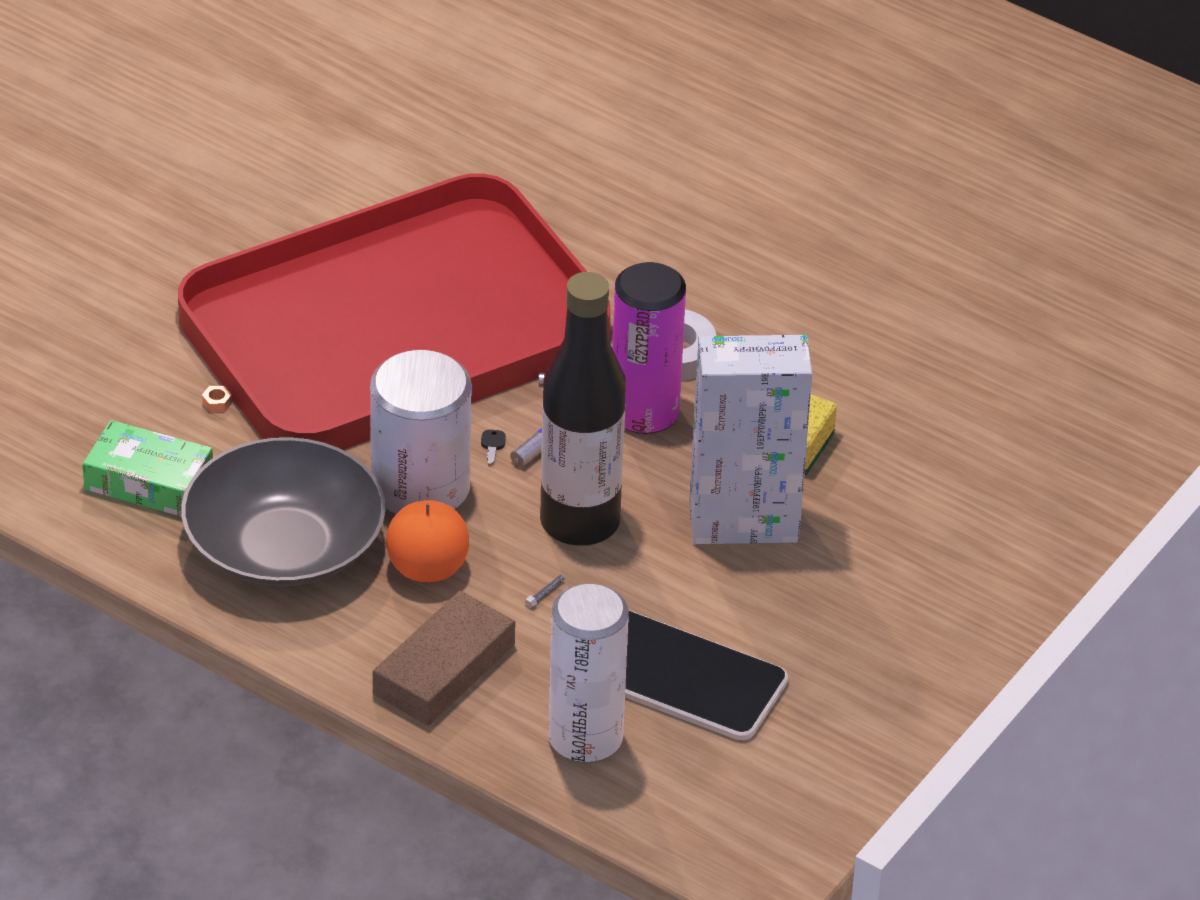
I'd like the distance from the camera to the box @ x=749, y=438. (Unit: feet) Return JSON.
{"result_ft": 11.5}
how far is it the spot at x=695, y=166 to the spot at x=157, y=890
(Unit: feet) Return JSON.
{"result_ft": 2.6}
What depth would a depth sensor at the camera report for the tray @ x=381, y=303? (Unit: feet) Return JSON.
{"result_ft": 12.4}
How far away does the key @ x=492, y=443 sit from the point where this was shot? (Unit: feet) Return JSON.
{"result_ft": 12.0}
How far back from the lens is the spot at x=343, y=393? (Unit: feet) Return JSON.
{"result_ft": 12.1}
